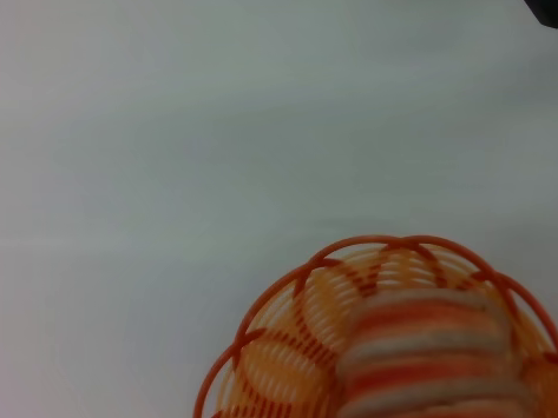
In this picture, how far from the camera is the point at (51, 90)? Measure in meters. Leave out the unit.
0.416
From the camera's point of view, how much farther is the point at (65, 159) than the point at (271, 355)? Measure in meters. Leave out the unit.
0.124
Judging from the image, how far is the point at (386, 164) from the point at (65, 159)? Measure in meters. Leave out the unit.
0.176
